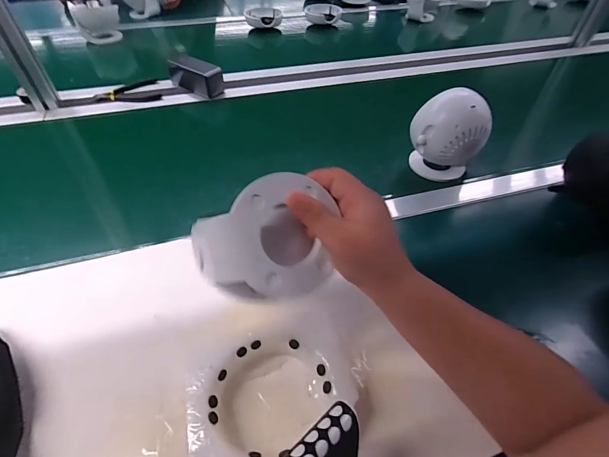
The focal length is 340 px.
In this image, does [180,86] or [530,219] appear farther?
[180,86]

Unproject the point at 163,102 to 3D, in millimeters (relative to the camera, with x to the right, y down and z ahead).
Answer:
(-313, -279, 758)

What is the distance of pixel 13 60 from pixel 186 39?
31.83 inches

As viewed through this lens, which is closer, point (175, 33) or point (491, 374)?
point (491, 374)

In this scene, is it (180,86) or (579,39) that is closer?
(180,86)

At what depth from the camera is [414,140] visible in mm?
550

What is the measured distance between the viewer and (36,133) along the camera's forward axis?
0.730 m

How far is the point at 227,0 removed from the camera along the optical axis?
1.423 m

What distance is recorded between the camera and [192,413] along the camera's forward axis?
289mm

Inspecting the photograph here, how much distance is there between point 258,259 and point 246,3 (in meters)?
1.546

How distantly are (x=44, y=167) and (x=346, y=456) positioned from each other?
86.3 centimetres

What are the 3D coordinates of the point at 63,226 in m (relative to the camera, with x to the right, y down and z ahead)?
(-0.601, -0.005, 0.854)

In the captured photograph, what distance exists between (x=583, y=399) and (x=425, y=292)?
0.132 meters

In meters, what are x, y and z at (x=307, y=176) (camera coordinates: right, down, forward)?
(0.003, -0.041, 0.270)

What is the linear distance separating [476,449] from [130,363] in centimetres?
33.4

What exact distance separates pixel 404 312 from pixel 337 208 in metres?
0.108

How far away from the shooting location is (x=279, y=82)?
83.3 cm

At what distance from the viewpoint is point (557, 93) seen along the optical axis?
1128 mm

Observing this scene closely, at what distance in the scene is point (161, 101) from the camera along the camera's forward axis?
2.482ft

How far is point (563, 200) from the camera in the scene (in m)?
0.593

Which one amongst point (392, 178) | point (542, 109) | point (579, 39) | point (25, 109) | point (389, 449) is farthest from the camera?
point (542, 109)

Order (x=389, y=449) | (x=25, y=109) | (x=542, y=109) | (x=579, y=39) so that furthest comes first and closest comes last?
(x=542, y=109) > (x=579, y=39) > (x=25, y=109) > (x=389, y=449)

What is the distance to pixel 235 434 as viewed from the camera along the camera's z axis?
30.4 cm
